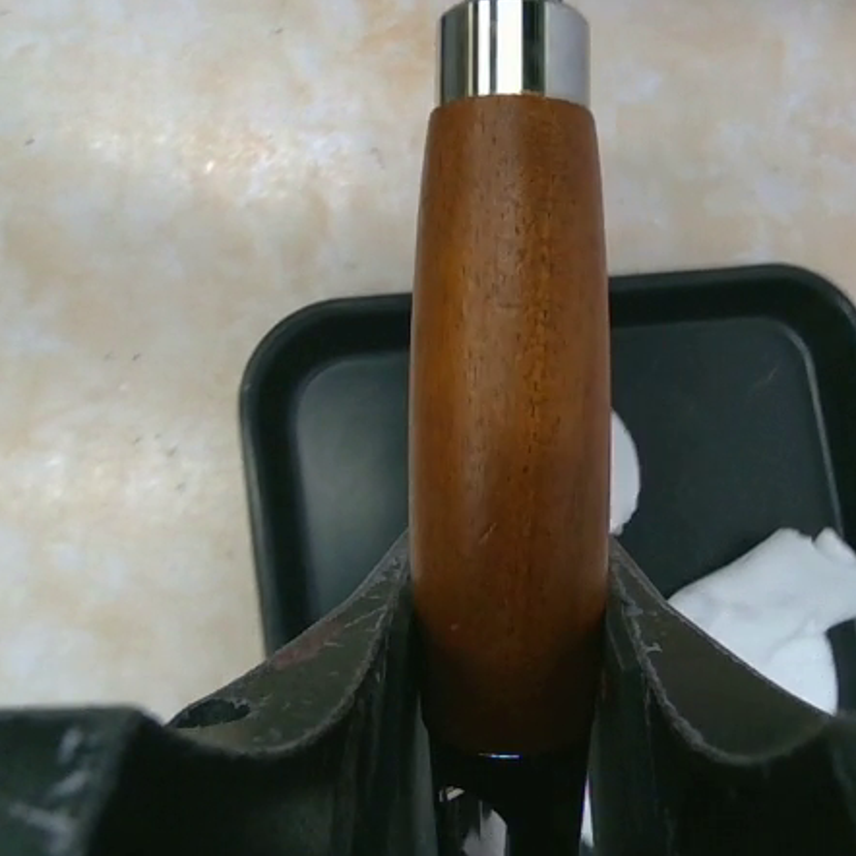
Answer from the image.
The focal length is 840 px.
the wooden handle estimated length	79 mm
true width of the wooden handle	24 mm
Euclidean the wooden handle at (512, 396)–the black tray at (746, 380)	259 mm
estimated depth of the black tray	343 mm
